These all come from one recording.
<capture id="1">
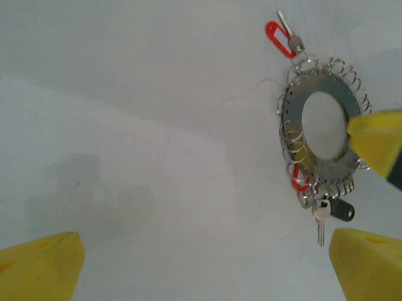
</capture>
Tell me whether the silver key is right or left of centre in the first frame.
Right
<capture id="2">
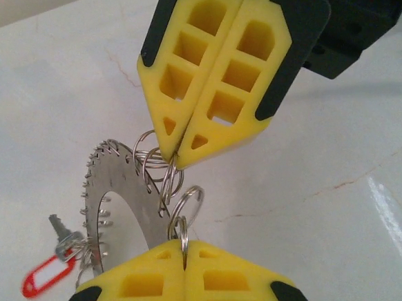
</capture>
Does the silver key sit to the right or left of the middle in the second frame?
Left
